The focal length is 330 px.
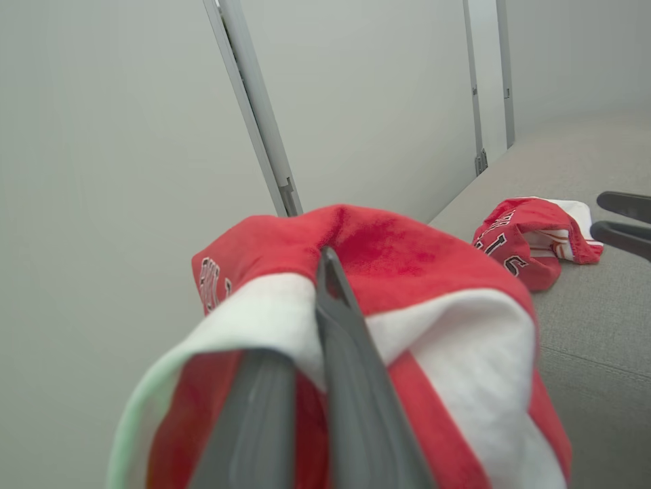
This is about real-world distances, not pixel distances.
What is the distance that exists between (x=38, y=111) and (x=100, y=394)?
43.0cm

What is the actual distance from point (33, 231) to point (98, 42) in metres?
0.285

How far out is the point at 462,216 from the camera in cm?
64.5

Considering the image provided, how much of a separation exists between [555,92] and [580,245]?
1051mm

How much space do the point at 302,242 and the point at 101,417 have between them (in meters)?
0.611

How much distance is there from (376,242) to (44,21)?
0.568 m

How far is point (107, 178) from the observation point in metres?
0.484

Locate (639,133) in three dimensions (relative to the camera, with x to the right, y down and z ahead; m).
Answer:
(0.769, -0.271, 0.784)

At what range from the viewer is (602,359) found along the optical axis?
1.128 feet

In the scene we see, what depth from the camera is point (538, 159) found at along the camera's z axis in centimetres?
79.2

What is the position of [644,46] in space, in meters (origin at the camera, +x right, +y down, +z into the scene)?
(0.953, -0.589, 0.929)

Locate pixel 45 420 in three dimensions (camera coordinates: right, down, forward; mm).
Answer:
(-410, 258, 462)

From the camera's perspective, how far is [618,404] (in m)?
0.328

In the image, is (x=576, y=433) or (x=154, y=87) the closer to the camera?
(x=576, y=433)

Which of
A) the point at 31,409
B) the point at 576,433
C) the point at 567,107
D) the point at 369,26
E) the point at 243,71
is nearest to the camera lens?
the point at 576,433

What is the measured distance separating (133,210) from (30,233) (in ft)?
0.445

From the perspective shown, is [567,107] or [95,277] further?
[567,107]

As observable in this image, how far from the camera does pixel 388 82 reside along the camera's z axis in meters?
0.958

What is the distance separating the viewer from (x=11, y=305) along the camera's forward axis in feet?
1.378

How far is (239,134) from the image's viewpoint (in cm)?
63.7

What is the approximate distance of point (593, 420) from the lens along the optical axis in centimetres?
34.5

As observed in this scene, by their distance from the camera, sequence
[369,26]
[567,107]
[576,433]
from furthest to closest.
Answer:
[567,107] > [369,26] > [576,433]

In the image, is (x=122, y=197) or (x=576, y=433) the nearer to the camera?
(x=576, y=433)
